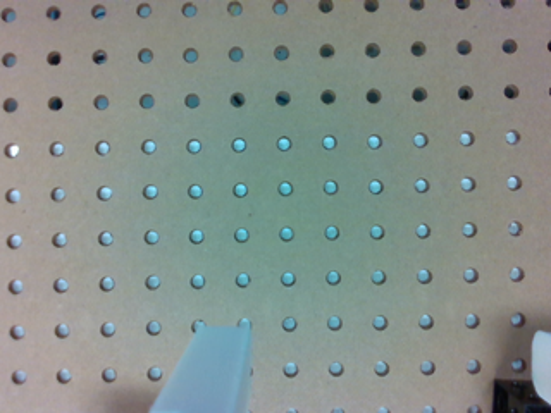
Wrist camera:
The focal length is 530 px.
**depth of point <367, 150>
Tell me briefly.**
0.295 m, roughly.

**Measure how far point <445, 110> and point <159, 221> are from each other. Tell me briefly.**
I'd say 0.171 m.

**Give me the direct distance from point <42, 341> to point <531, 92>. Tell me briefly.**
Looks like 0.305 m.

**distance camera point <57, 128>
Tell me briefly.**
Roughly 0.296 m.

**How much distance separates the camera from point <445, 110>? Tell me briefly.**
0.295 m from the camera.

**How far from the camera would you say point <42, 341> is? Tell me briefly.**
Roughly 0.296 m.

